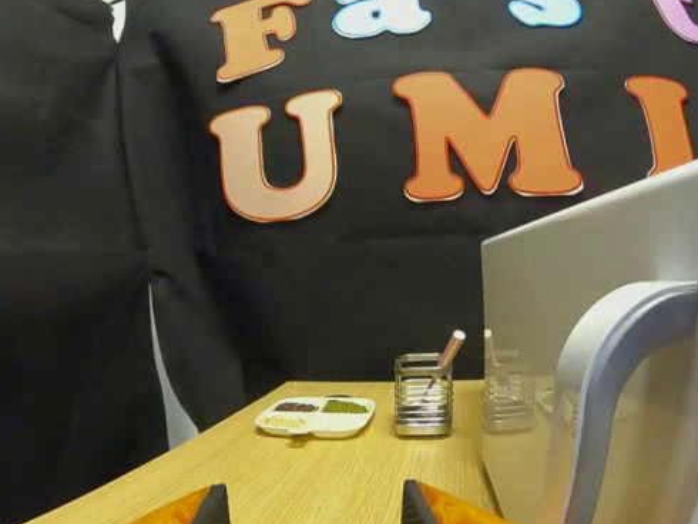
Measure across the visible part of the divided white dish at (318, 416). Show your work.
True size ≈ 16.6 cm
Edges: (257, 417), (373, 417)
Size in pixels = 373 - 257 = 116 px
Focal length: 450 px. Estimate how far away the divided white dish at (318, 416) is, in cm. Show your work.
Depth = focal length * true size / size in pixels = 450 * 16.6 / 116 = 64.4 cm
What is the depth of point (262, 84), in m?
0.95
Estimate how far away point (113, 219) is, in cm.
96.5
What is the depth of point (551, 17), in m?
0.73
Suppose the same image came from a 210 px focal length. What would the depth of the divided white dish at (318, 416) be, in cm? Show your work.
Depth = focal length * true size / size in pixels = 210 * 16.6 / 116 = 30.1 cm
